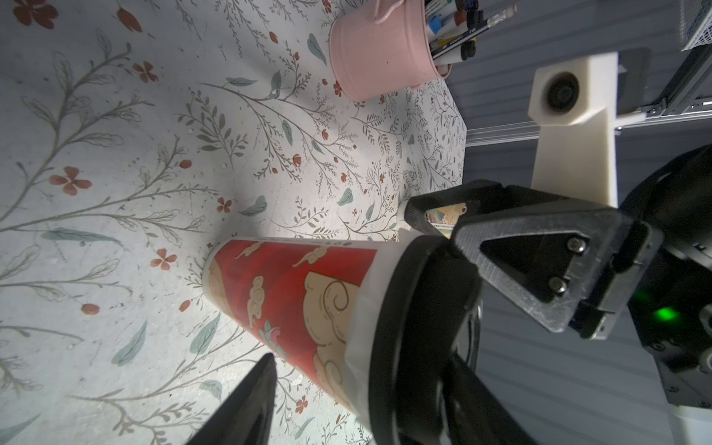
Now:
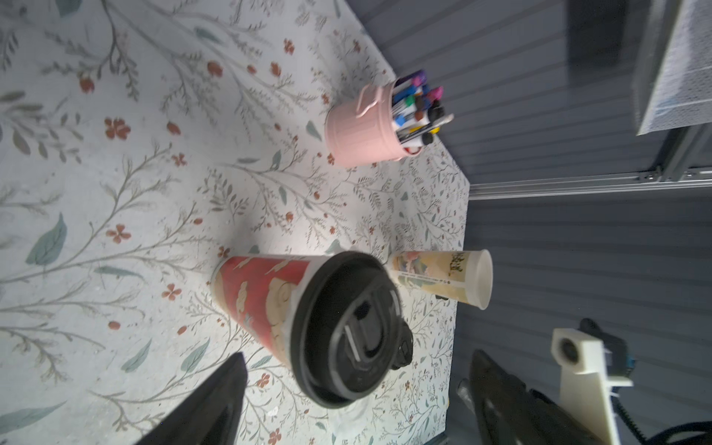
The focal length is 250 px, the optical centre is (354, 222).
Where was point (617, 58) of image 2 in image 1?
out of view
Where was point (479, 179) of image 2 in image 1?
[476, 123]
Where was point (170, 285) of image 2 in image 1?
[161, 250]
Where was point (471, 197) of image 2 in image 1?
[467, 143]
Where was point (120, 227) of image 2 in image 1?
[72, 171]
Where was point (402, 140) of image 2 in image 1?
[434, 54]
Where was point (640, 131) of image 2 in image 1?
[687, 46]
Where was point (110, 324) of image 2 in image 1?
[84, 308]
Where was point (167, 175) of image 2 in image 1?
[131, 94]
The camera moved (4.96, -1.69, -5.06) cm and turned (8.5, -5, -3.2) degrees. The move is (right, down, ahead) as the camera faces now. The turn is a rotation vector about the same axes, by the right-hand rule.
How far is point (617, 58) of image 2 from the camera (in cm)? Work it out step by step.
Match in image 1: out of view, so can't triangulate
Depth ≈ 38.9 cm
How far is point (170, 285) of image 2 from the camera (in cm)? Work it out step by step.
Match in image 1: (161, 250)
Lens distortion: small
Corrected for the turn = (161, 250) rotated by (-8.5, 5, 3.2) degrees = (187, 276)
Shift in x = 187 - 170 = 17 px
Pixels from centre = 187 - 354 = -167 px
Depth = (focal length · move right - pixels from centre · move ahead) / shift = (250 · 4.96 - (-167) · (-5.06)) / 17 = (1240 - 845.02) / 17 = 394.98 / 17 = 23.2 cm
